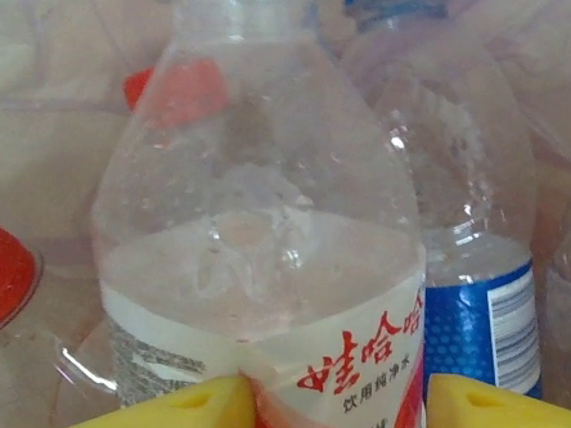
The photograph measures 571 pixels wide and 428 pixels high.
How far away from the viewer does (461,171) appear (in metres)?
0.135

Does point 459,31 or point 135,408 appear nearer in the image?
point 135,408

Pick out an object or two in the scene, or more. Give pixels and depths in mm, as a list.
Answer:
- blue-capped bottle [452, 162]: 135 mm
- white-capped bottle [259, 226]: 87 mm

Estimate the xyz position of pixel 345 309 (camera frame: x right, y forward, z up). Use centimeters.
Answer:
(1.1, 8.9, -1.7)

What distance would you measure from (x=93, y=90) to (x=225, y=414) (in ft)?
0.472

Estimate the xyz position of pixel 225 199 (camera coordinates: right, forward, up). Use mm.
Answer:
(-10, 88, 2)

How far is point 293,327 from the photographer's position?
0.085 m

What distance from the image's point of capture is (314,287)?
0.087 metres

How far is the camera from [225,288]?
86 mm

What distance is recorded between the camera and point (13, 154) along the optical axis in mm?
178

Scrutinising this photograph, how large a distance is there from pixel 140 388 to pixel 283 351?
0.029m

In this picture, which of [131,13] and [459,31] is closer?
[459,31]

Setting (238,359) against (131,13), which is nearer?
(238,359)

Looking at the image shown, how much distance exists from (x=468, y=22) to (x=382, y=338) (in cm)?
10.4

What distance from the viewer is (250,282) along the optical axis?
0.086 metres

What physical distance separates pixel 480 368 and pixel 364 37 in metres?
0.097

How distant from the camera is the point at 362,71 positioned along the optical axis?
0.472 ft

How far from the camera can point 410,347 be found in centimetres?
10.1
